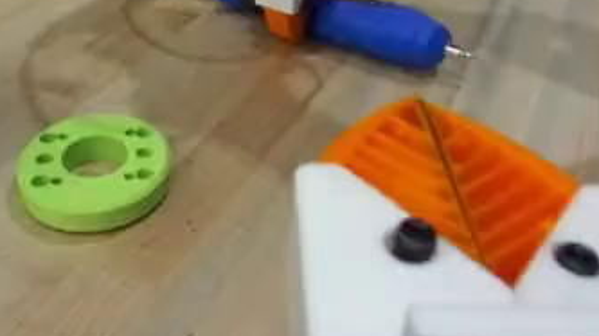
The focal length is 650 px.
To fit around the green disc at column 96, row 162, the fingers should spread 84 mm.
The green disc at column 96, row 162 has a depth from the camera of 404 mm.
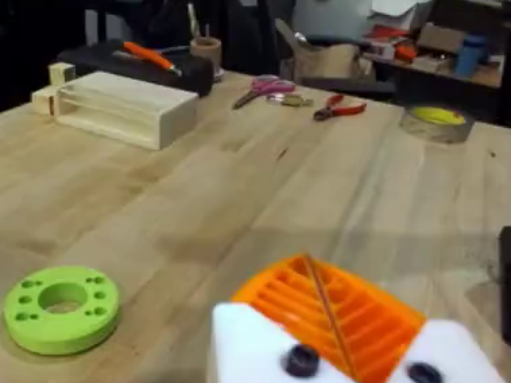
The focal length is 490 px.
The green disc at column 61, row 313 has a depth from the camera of 394 mm.
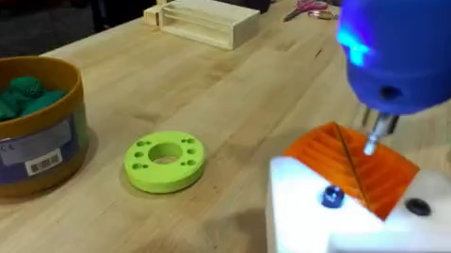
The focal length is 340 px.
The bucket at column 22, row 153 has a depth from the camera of 311 mm.
